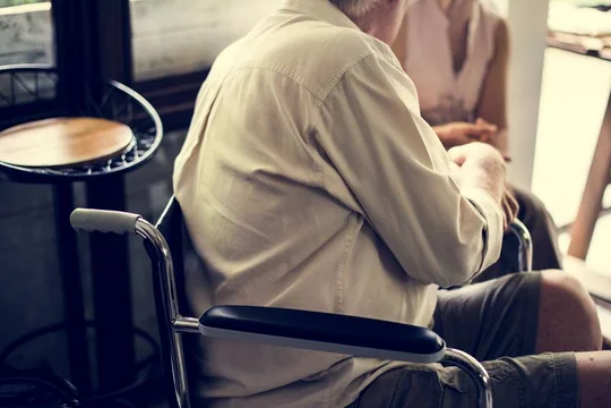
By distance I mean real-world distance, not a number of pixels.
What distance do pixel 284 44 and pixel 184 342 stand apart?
1.53ft

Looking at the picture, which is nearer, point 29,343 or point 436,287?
point 436,287

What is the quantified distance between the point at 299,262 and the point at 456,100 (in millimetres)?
1153

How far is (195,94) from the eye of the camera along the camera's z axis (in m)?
2.43

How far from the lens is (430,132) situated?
1.35 metres

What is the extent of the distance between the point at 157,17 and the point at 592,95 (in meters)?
2.46

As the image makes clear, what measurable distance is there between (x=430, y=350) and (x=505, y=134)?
134 cm

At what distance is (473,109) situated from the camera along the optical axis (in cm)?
231

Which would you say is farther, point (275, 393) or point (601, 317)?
point (601, 317)

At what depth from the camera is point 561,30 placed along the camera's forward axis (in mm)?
2812

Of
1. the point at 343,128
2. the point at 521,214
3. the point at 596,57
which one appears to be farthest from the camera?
the point at 596,57

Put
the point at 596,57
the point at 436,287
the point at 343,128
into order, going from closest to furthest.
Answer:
the point at 343,128
the point at 436,287
the point at 596,57

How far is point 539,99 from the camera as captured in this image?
285cm

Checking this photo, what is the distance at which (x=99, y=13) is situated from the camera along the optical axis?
84.0 inches

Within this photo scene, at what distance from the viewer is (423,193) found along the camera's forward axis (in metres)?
1.26

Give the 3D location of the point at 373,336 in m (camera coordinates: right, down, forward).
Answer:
(0.08, 0.16, 1.10)

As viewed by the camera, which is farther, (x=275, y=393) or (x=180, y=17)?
(x=180, y=17)

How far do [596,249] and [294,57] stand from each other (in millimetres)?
2164

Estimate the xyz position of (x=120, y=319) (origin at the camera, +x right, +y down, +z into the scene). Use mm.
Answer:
(-496, 308, 2377)

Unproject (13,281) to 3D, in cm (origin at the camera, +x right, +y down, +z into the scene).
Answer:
(-74, 20, 224)

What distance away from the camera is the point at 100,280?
7.66 feet

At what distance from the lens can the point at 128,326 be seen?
7.84 feet

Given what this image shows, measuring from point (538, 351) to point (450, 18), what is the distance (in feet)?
3.40
